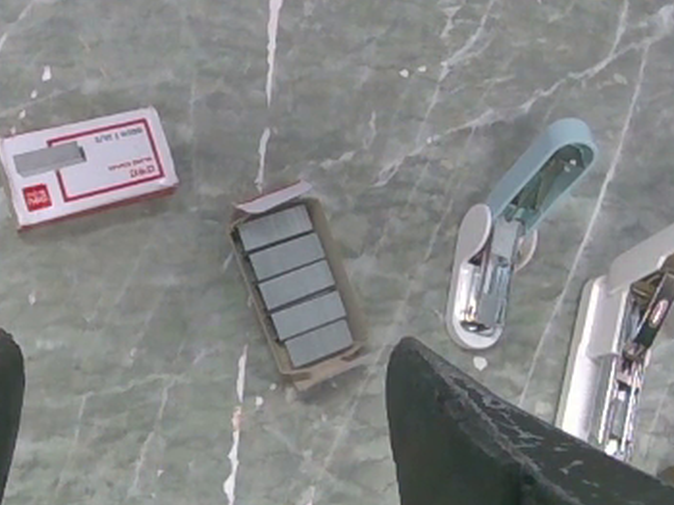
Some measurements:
Question: Next: overall length of the red-and-white box near <85, 166>. Tell me briefly.
Answer: It's about 0.067 metres long.

Question: Looking at the picture, what's the actual width of the red-and-white box near <85, 166>? Tell me briefly.
Answer: My estimate is 0.037 metres.

Question: Tell me the distance from the viewpoint to the stapler near <499, 220>. Tell me briefly.
Answer: About 0.385 metres from the camera.

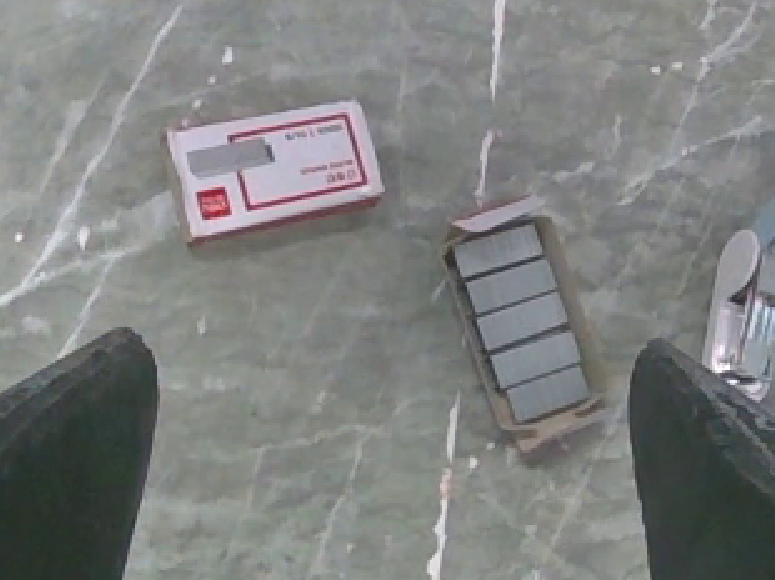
Question: Tell me the distance from the viewpoint to the red-and-white box near <276, 168>. Tell me briefly.
Answer: About 0.368 metres from the camera.

